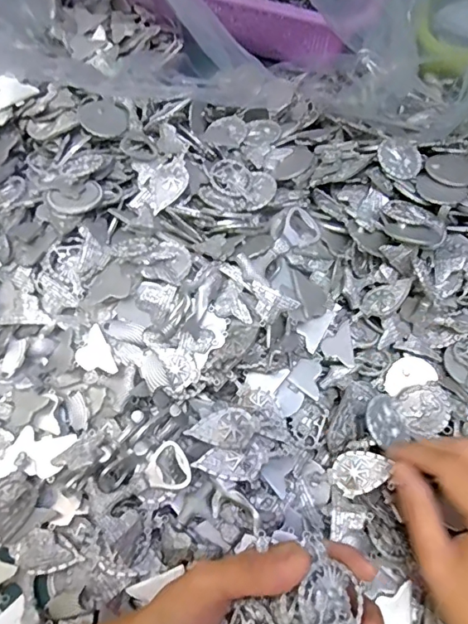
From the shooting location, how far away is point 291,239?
1.143ft

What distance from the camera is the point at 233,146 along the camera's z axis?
1.384ft

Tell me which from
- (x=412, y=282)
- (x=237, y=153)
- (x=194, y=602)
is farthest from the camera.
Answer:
(x=237, y=153)

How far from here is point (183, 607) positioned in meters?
0.24

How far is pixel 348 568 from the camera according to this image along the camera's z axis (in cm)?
24.3

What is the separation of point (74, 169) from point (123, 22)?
7.48 inches

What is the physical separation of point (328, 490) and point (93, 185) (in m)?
0.28

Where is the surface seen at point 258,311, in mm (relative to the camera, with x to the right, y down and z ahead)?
(16, -1, 338)

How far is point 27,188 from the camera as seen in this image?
38.4 centimetres

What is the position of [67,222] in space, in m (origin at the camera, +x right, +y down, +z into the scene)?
(-0.120, -0.064, 0.354)

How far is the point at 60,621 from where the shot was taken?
303 mm

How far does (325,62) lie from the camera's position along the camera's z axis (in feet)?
1.63

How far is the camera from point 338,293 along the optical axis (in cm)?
37.3

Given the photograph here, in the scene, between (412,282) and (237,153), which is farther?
(237,153)

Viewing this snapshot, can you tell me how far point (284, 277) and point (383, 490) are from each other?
157 mm

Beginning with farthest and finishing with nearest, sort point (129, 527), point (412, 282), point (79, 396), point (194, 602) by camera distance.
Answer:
point (412, 282), point (79, 396), point (129, 527), point (194, 602)

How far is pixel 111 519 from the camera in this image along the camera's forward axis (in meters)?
0.30

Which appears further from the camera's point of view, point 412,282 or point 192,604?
point 412,282

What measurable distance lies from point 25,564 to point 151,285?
19.3 cm

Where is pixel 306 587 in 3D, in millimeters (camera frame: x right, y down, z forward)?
(34, 130, 231)

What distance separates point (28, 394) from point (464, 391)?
1.015 feet

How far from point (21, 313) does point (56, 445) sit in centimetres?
9.7

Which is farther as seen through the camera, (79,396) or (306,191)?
(306,191)
